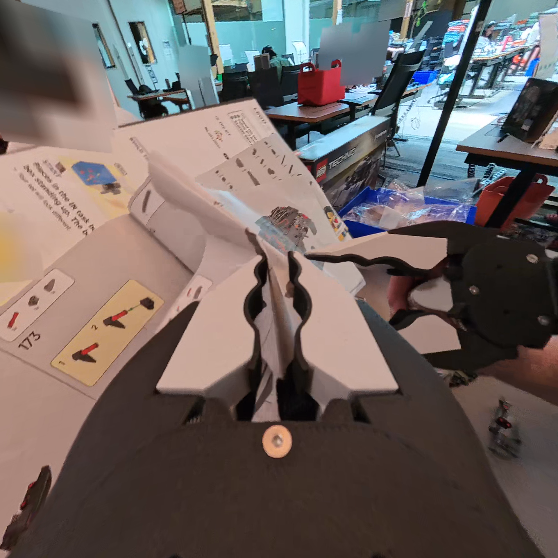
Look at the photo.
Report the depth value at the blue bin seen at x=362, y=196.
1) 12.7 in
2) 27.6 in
2
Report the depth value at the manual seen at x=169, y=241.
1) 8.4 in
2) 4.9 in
1
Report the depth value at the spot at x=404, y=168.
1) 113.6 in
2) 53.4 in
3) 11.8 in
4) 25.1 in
1
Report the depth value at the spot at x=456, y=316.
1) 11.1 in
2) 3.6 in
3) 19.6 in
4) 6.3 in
4
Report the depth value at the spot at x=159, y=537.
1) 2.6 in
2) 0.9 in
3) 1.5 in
3
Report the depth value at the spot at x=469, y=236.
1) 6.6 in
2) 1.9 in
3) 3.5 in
1
